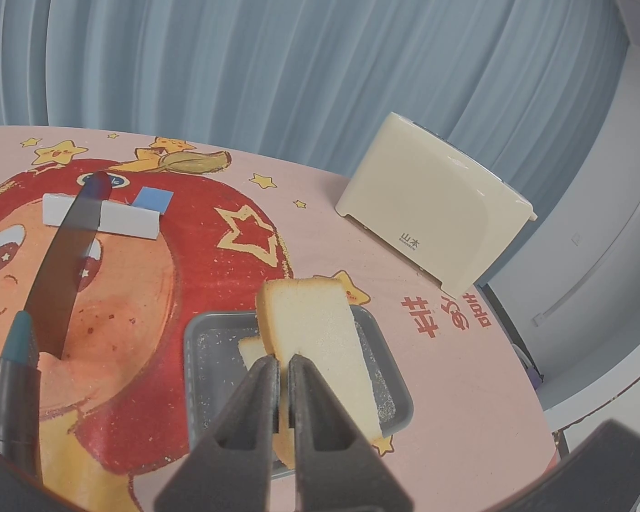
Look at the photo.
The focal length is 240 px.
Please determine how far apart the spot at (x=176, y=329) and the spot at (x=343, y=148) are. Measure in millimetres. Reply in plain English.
A straight line from the spot at (x=176, y=329) to the spot at (x=343, y=148) would be 948 mm long.
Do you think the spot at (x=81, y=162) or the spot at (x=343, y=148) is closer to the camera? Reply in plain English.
Looking at the spot at (x=81, y=162) and the spot at (x=343, y=148), what sits nearer the lens is the spot at (x=81, y=162).
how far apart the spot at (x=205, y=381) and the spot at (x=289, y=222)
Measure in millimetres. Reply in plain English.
distance from the spot at (x=205, y=381) to the spot at (x=289, y=222) is roughly 207 mm
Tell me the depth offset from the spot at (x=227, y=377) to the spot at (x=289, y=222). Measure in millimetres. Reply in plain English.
How much farther the spot at (x=289, y=222) is than the spot at (x=227, y=377) from the camera: 159 mm.
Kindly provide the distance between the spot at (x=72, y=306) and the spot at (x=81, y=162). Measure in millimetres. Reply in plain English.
The direct distance between the spot at (x=72, y=306) and the spot at (x=81, y=162) works out to 227 mm.
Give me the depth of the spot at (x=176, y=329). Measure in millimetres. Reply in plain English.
The spot at (x=176, y=329) appears at a camera distance of 143 mm.
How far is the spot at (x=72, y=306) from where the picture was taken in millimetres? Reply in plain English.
Looking through the camera, the spot at (x=72, y=306) is about 108 mm away.
